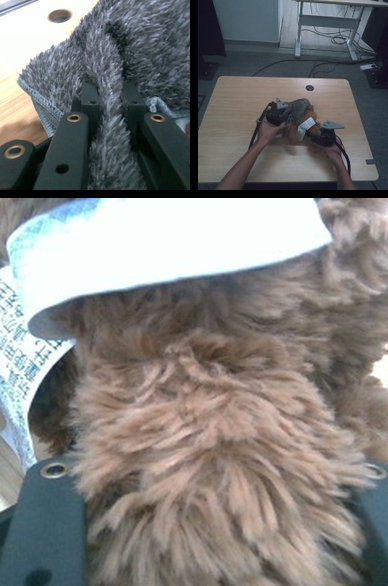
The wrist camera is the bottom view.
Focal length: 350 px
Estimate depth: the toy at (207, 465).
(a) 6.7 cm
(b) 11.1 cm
a
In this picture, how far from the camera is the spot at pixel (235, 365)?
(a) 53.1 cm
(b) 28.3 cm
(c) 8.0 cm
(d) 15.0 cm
c
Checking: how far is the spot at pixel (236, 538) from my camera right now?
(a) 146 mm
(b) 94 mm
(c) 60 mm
c
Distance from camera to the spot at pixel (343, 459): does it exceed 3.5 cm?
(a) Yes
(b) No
a
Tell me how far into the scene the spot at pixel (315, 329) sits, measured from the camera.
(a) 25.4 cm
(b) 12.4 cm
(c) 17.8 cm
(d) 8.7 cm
d
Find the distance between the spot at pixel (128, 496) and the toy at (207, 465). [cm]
1.6 cm
